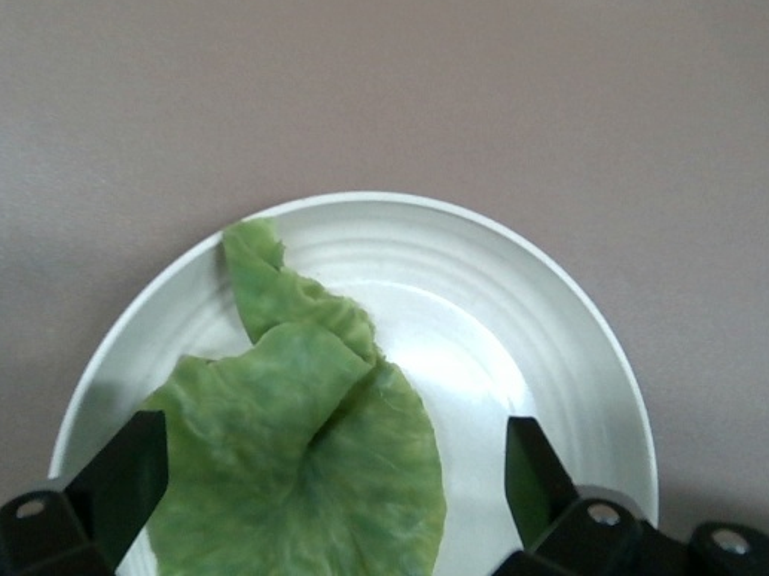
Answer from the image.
In a vertically flipped version of this photo, is the beige plate at x=548, y=323 on the right or left?
Right.
If only the left half of the picture were kept, would the part of the beige plate at x=548, y=323 be cropped out?
Yes.
